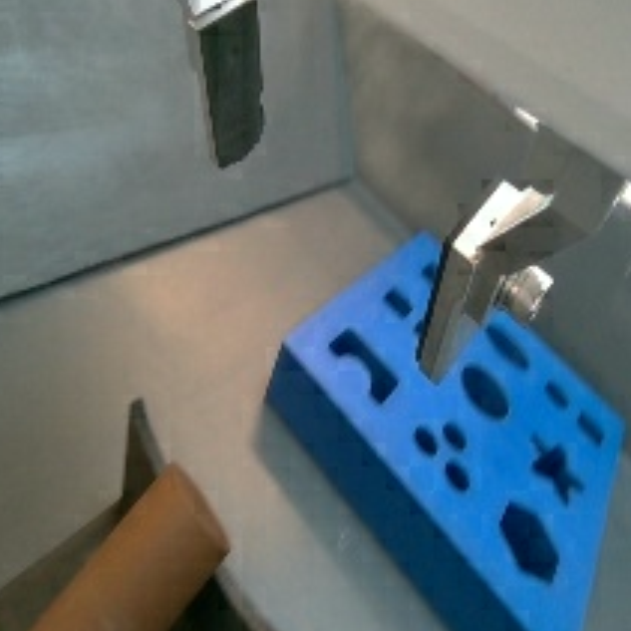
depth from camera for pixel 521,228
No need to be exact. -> ~10 cm
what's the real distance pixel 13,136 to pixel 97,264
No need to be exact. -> ~9 cm
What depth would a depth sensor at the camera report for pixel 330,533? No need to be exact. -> ~32 cm
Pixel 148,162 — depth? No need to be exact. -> ~41 cm
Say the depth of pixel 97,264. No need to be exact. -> ~37 cm
